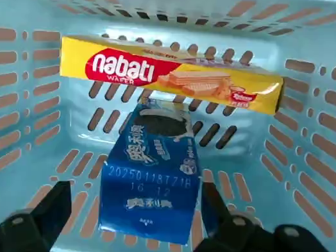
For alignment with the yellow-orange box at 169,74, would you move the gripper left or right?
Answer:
That's right.
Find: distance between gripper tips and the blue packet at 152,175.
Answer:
0.5 in in a straight line.
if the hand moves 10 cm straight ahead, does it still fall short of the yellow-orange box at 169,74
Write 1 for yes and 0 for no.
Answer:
0
